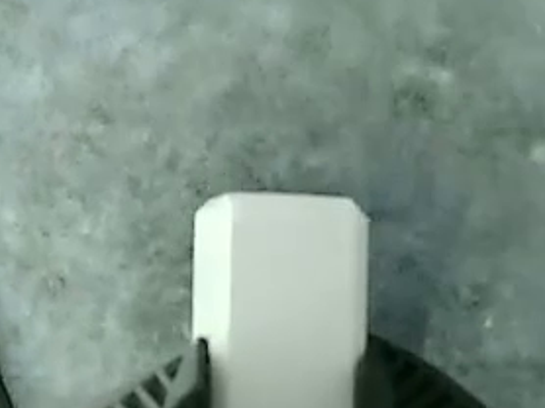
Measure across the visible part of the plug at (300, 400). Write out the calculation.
Actual span ≈ 2.0 cm
Endpoints: (212, 400), (357, 400)
Span in the image = 357 - 212 = 145 px
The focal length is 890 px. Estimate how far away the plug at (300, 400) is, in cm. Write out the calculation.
Distance from the camera = focal length × actual span / span in the image = 890 × 2.0 / 145 = 12.3 cm
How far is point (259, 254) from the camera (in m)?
0.120
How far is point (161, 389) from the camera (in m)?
0.116
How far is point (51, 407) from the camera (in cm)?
14.1
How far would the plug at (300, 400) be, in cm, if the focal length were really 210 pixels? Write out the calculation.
Distance from the camera = focal length × actual span / span in the image = 210 × 2.0 / 145 = 2.9 cm
